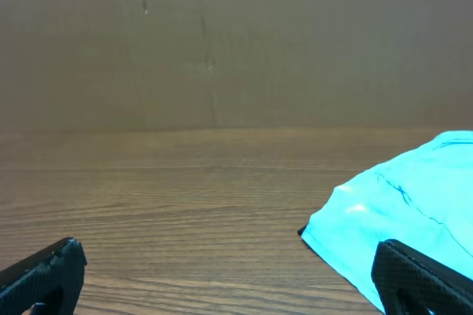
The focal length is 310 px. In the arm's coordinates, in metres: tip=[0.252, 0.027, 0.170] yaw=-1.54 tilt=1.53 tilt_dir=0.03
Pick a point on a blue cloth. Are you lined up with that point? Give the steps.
Blue cloth: at (445, 199)
Spot straight below the gripper: below the image
Error right in the image ≈ 0.245 m
Error up in the image ≈ 0.228 m
Image right, in the arm's axes = (cos(yaw), sin(yaw)) = (cos(-1.54), sin(-1.54)) = (0.031, -1.000)
Image up, in the arm's axes = (-sin(yaw), cos(yaw)) = (1.000, 0.031)
Move = error right × image right + error up × image up = 0.245 × (0.031, -1.000) + 0.228 × (1.000, 0.031) = (0.236, -0.238) m
New position = tip + move = (0.252, 0.027) + (0.236, -0.238) = (0.488, -0.211) m
Length of the move = √(0.236² + (-0.238)²) = 0.335 m
Lined up (within 0.02 m)? 0.335 ≥ 0.02, so no
